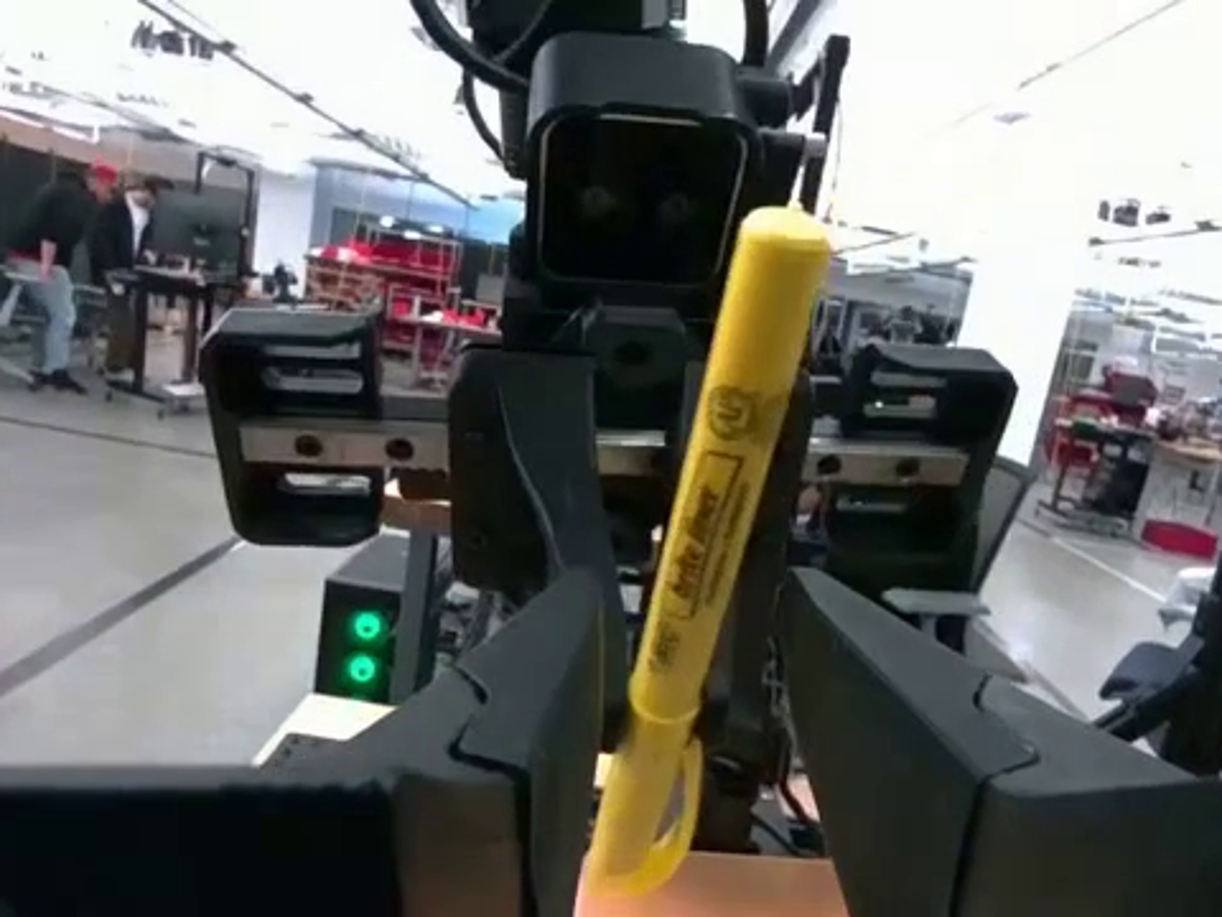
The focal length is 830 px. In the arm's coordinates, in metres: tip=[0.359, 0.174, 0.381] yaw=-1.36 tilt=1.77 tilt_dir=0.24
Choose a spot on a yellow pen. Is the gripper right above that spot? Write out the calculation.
Yellow pen: pixel (696, 594)
Spot straight below the gripper: (708, 609)
Offset right in the image ≈ -0.002 m
Offset up in the image ≈ 0.002 m
Image right, in the arm's axes = (cos(yaw), sin(yaw)) = (cos(-1.36), sin(-1.36)) = (0.209, -0.978)
Image up, in the arm's axes = (-sin(yaw), cos(yaw)) = (0.978, 0.209)
Move = offset right × image right + offset up × image up = -0.002 × (0.209, -0.978) + 0.002 × (0.978, 0.209) = (0.002, 0.002) m
New position = tip + move = (0.359, 0.174) + (0.002, 0.002) = (0.361, 0.176) m
Length of the move = √(0.002² + 0.002²) = 0.003 m
Lined up (within 0.02 m)? 0.003 < 0.02, so yes
